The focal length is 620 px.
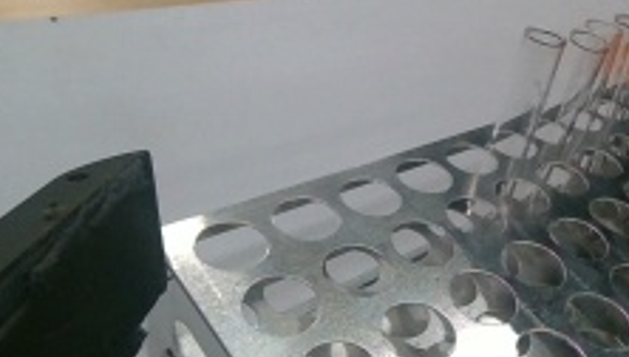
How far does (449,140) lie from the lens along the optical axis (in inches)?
8.71

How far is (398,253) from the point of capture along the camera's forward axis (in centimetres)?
17.2

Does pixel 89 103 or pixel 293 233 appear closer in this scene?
pixel 293 233

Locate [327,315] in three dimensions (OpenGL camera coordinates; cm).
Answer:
(0.4, -3.3, -15.2)

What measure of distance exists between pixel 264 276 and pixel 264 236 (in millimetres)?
15

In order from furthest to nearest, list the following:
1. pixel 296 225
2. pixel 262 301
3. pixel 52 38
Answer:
1. pixel 52 38
2. pixel 296 225
3. pixel 262 301

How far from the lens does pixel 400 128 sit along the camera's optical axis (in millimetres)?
364

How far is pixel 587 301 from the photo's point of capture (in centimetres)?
16.5

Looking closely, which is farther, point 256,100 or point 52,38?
point 52,38

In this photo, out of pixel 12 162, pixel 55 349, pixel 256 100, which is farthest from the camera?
pixel 256 100

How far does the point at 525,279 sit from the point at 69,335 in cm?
13.1

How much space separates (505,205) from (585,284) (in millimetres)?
37

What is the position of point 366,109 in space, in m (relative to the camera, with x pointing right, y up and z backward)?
(0.033, 0.043, -0.377)

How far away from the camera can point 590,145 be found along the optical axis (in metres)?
0.23

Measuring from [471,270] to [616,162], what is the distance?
0.315 feet

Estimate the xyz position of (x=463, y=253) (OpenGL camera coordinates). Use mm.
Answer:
(43, -22, -175)

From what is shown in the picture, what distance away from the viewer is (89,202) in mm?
78

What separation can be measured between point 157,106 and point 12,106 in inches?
2.69

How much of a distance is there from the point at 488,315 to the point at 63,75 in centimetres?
29.0

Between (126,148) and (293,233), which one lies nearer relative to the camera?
(293,233)

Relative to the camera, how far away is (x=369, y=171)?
0.20m

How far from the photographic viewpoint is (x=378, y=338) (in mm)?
148

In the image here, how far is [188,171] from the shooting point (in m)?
0.31
